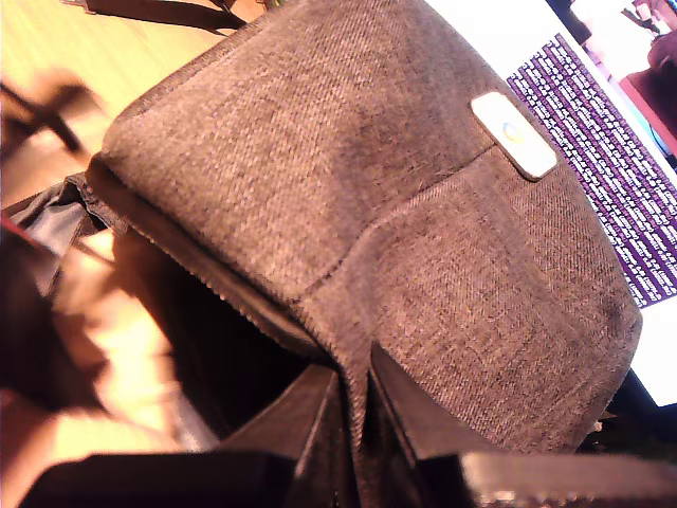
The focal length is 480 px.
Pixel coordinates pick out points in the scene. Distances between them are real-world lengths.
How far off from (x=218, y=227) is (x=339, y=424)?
0.178 feet

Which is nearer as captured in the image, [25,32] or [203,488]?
[203,488]

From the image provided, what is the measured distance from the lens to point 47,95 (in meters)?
0.440

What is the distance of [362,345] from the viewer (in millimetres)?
115

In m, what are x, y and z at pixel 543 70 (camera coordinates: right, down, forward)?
(0.199, -0.188, 0.485)

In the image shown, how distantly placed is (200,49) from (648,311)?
0.572 meters

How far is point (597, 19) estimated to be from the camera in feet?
1.458

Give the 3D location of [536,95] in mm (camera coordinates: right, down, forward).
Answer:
(197, -166, 496)

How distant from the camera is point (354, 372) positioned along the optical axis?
0.109 metres

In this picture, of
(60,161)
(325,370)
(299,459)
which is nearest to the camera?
(299,459)

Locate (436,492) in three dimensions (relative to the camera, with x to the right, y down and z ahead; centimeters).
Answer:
(1.2, 3.2, 6.5)

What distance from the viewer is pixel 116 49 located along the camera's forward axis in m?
0.504

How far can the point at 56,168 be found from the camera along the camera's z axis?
41.6 centimetres

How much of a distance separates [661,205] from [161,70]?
52.7 centimetres

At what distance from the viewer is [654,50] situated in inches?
16.72

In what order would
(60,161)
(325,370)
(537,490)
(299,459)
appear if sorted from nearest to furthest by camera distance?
(537,490)
(299,459)
(325,370)
(60,161)

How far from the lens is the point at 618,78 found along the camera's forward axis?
44.8 cm

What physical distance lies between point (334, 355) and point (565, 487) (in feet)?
0.202

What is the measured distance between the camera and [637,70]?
17.21 inches

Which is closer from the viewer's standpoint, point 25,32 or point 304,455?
point 304,455

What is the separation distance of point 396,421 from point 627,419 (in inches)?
24.50

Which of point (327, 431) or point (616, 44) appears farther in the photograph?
point (616, 44)

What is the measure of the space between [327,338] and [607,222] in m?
0.469
